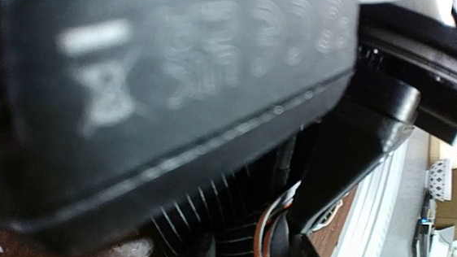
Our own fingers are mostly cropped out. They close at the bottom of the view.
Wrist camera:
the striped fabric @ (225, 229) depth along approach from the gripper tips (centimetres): 0.7
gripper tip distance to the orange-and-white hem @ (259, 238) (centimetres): 1.1
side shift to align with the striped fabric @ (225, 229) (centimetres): left: 1.0
